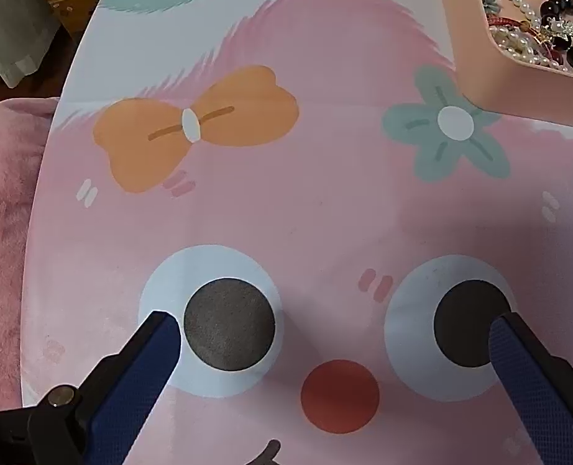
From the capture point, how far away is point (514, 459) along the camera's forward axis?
5.54 inches

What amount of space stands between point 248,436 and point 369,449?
0.054 m

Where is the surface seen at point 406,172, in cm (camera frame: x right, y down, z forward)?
(5.8, -2.9, 17.7)

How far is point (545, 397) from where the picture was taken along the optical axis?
70mm

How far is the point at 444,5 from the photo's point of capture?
201 mm

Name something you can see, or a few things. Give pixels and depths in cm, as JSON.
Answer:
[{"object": "cartoon mat", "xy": [270, 224], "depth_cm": 17.5}]

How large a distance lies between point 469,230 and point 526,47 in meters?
0.119

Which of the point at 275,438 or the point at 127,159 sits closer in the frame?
the point at 275,438

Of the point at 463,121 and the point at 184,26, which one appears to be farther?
the point at 184,26

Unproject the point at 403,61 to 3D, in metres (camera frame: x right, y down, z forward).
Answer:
(0.064, -0.097, 0.193)

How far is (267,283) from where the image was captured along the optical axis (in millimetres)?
169

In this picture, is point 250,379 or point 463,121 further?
point 463,121

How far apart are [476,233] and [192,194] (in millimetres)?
138

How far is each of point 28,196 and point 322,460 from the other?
1.357ft

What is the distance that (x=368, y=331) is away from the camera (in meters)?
0.162

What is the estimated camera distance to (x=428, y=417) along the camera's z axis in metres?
0.151

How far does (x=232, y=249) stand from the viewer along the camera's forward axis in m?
0.173

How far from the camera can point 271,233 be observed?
17.4cm
